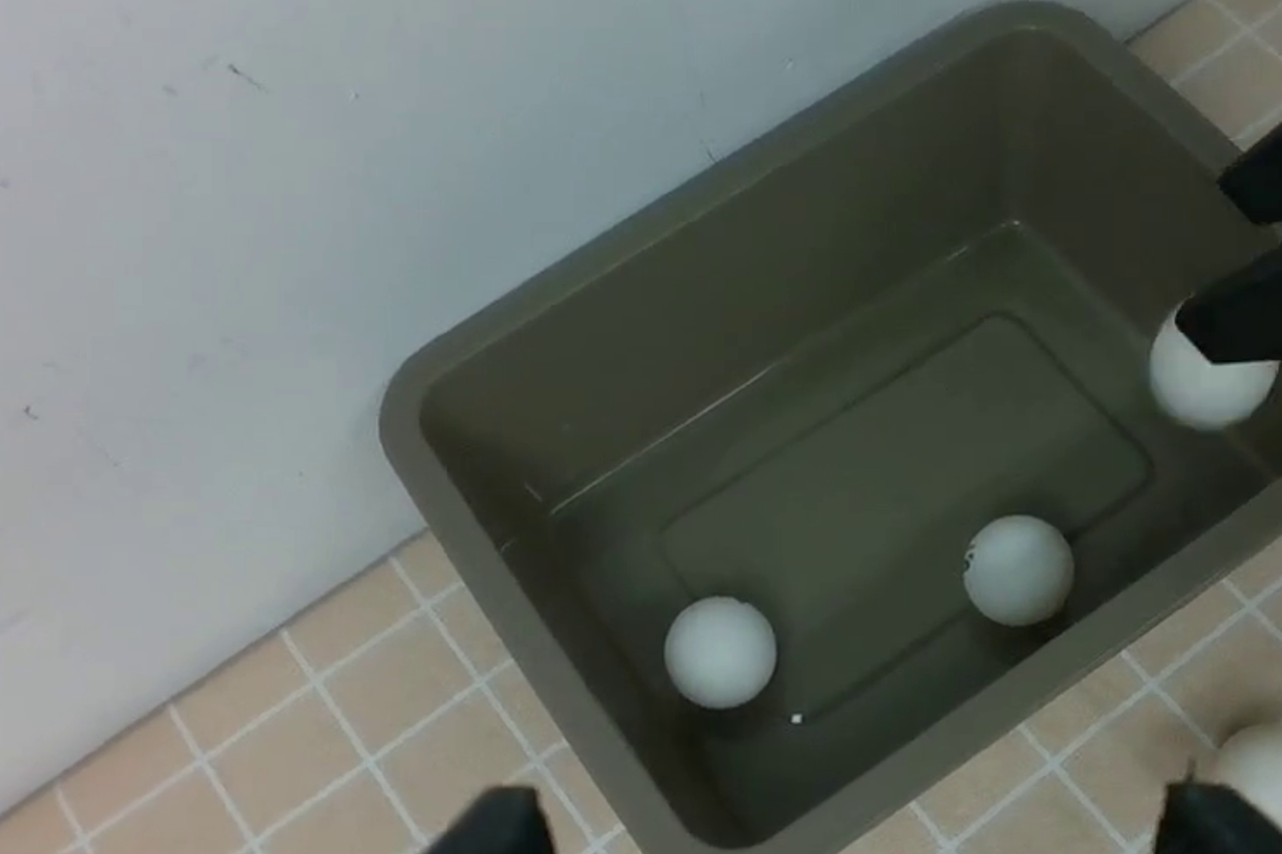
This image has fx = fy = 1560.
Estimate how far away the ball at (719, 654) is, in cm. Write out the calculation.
Physical size ≈ 3.9 cm
Opposite edges: (719, 596), (719, 709)
Apparent size = 709 - 596 = 113 px
Depth = focal length * physical size / apparent size = 1560 * 3.9 / 113 = 53.8 cm
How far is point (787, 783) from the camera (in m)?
0.553
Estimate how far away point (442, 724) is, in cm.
57.6
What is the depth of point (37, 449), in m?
0.465
